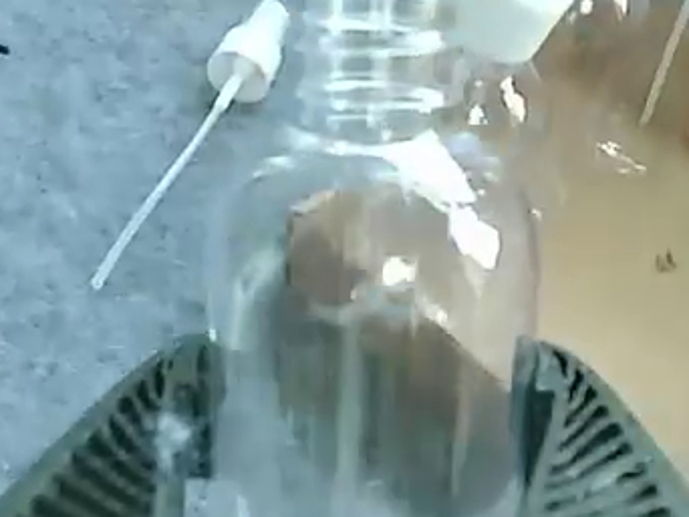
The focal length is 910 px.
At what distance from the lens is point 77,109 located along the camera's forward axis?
1.021 ft

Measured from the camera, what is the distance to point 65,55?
32.7cm

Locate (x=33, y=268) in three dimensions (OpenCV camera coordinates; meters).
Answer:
(-0.092, 0.003, 0.272)

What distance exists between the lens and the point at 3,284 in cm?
26.9

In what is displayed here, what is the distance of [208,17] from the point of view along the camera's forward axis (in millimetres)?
346

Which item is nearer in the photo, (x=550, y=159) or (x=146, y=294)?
(x=146, y=294)

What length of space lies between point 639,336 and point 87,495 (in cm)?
21.2

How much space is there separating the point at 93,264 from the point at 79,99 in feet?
0.23

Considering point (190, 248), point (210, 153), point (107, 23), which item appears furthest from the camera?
point (107, 23)

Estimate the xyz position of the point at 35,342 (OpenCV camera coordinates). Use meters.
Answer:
(-0.086, 0.023, 0.258)

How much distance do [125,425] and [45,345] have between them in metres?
0.16

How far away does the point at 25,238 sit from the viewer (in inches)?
10.96

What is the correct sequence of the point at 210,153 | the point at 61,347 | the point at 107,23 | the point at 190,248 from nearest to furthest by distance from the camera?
the point at 61,347
the point at 190,248
the point at 210,153
the point at 107,23

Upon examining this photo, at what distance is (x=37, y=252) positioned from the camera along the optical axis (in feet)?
0.91

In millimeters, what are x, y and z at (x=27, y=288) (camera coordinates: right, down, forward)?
(-92, 8, 268)

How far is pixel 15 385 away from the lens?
0.25 meters

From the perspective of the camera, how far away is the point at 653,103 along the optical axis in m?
0.30

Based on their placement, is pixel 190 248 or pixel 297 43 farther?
pixel 297 43

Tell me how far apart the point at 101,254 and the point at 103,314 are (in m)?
0.02

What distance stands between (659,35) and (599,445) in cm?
20.1

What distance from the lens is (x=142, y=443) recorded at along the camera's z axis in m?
0.11

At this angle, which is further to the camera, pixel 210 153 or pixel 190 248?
pixel 210 153
